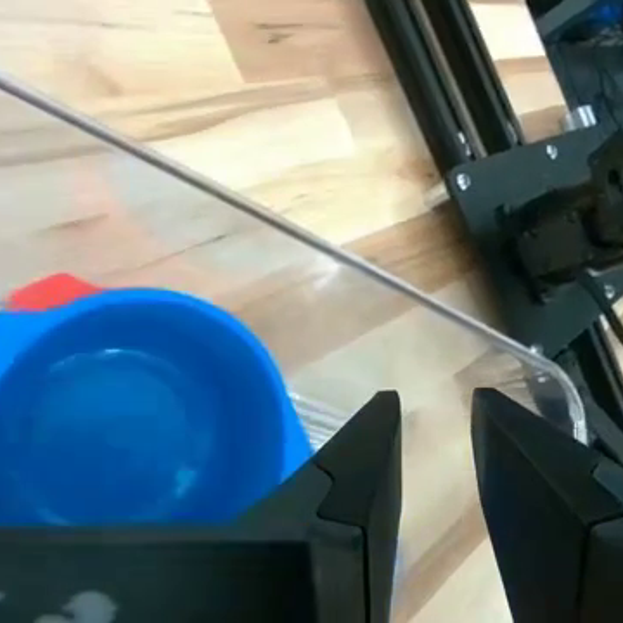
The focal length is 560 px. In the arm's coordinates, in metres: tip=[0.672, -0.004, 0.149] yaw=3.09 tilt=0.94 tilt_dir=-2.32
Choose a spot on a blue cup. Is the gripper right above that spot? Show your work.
Blue cup: at (130, 426)
Spot straight below the gripper: (212, 449)
Gap right in the picture ≈ -0.021 m
Gap up in the picture ≈ 0.007 m
Picture right, in the arm's axes = (cos(yaw), sin(yaw)) = (cos(3.09), sin(3.09)) = (-0.999, 0.052)
Picture up, in the arm's axes = (-sin(yaw), cos(yaw)) = (-0.052, -0.999)
Move = gap right × picture right + gap up × picture up = -0.021 × (-0.999, 0.052) + 0.007 × (-0.052, -0.999) = (0.021, -0.008) m
Target = tip + move = (0.672, -0.004) + (0.021, -0.008) = (0.693, -0.012) m
Distance to move = √(0.021² + (-0.008)²) = 0.022 m
Lined up (within 0.02 m)? 0.022 ≥ 0.02, so no
